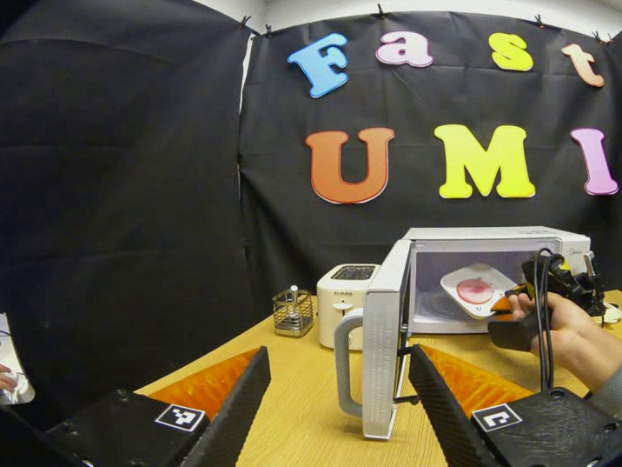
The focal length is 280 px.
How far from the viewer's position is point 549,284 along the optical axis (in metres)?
0.284

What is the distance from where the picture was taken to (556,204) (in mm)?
640

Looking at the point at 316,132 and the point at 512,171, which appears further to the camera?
the point at 316,132

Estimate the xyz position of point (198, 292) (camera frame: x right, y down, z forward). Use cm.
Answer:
(-37.7, 21.9, 85.1)

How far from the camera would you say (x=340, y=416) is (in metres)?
0.296

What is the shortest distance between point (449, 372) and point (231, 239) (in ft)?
3.007

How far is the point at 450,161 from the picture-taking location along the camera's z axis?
79.9 cm

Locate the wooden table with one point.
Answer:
[317, 455]

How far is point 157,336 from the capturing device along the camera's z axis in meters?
0.730

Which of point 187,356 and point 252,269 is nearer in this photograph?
point 187,356

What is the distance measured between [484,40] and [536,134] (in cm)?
50.6

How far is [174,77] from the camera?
732mm

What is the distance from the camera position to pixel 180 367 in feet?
2.515

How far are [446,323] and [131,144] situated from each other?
977 mm

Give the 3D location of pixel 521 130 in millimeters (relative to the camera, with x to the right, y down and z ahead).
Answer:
(705, -408, 684)

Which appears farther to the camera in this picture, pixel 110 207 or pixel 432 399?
pixel 110 207

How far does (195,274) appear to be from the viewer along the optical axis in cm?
84.7

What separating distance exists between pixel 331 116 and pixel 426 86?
37.0 centimetres
